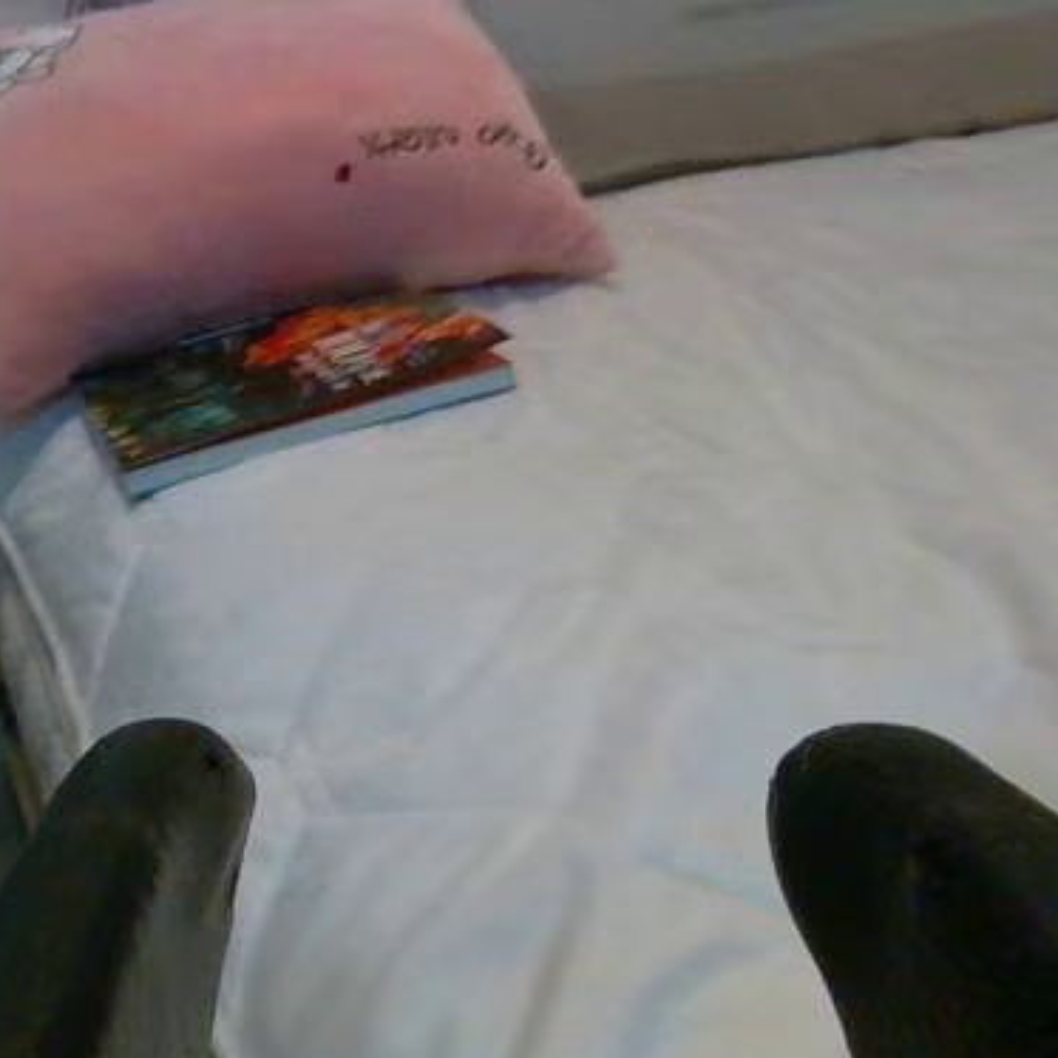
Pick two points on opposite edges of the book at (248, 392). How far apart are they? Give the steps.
Real size ≈ 20.2 cm
Endpoints: (103, 436), (489, 321)
Apparent size = √((489 − 103)² + (436 − 321)²) = 403 px
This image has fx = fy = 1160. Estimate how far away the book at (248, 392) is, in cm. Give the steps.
Distance from the camera = focal length × real size ÷ apparent size = 1160 × 20.2 ÷ 403 = 58.1 cm
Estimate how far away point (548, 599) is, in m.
0.420
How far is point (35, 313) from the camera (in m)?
0.611
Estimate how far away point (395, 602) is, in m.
0.434
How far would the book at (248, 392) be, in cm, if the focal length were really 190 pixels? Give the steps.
Distance from the camera = focal length × real size ÷ apparent size = 190 × 20.2 ÷ 403 = 9.5 cm
